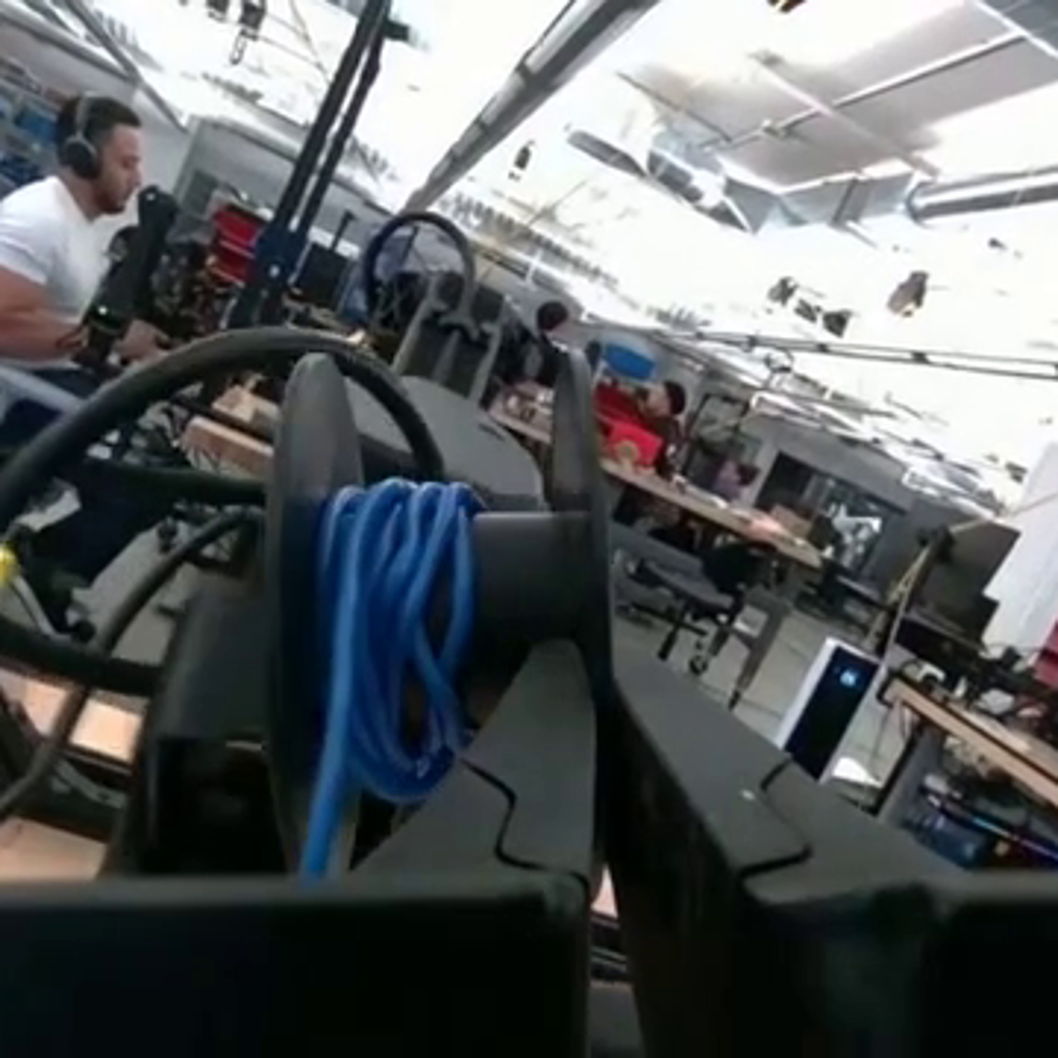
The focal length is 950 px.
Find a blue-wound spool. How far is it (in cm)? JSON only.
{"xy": [395, 527], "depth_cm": 11.6}
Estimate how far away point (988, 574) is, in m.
3.900
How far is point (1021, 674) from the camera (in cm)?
350.2
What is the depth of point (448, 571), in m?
0.114
